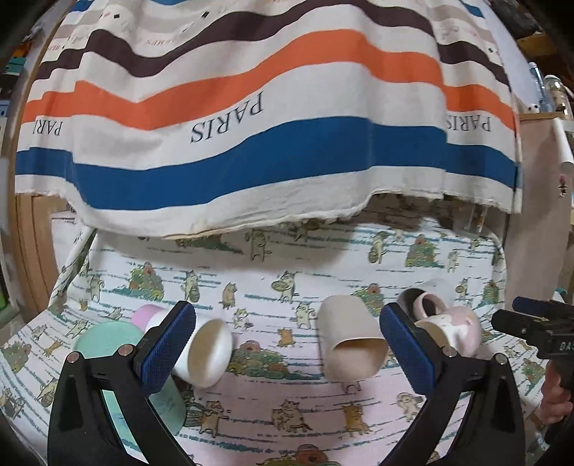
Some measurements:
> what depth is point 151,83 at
25 centimetres
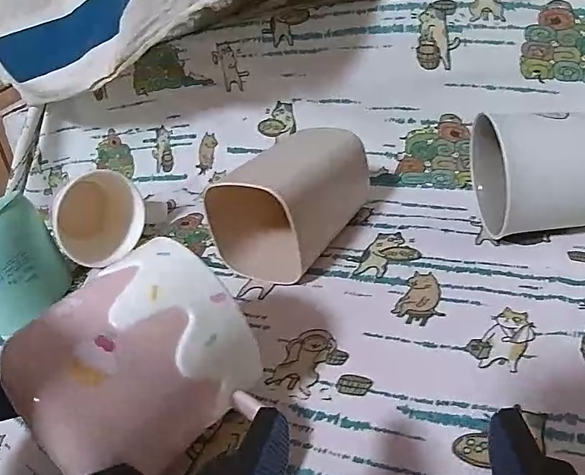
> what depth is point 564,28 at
26 centimetres
